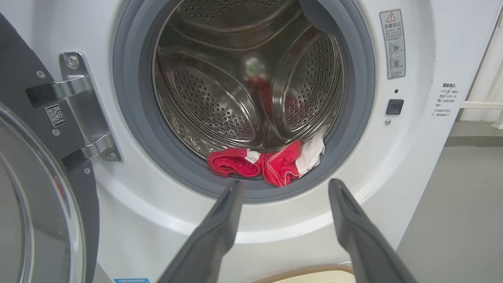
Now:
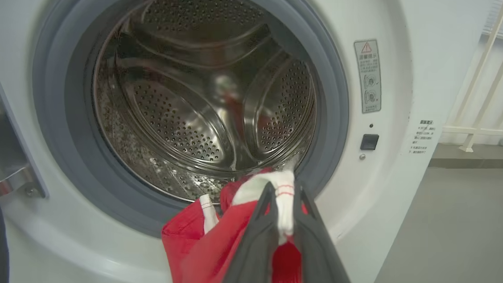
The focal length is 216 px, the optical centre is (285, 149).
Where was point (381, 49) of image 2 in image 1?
[405, 17]
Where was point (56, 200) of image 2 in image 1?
[130, 164]
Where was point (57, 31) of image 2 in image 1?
[133, 20]
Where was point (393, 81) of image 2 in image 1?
[416, 48]
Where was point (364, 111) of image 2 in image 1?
[389, 77]
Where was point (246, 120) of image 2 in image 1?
[274, 99]
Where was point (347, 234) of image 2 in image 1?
[371, 196]
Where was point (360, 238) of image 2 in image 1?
[387, 199]
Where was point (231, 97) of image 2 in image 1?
[260, 77]
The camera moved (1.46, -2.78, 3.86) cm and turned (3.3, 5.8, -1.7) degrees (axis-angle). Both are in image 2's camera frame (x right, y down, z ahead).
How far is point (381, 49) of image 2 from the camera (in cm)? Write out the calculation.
Same point in image 1: (405, 17)
Lens distortion: small
Corrected for the turn = (405, 17) rotated by (-3.3, -5.8, 1.7) degrees = (378, 42)
Parallax in y = 42 - 49 = -7 px, too small to triangulate
Depth: about 22.5 cm
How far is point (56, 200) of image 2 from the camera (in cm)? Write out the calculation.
Same point in image 1: (130, 164)
Lens distortion: too large to triangulate
Depth: about 22.6 cm
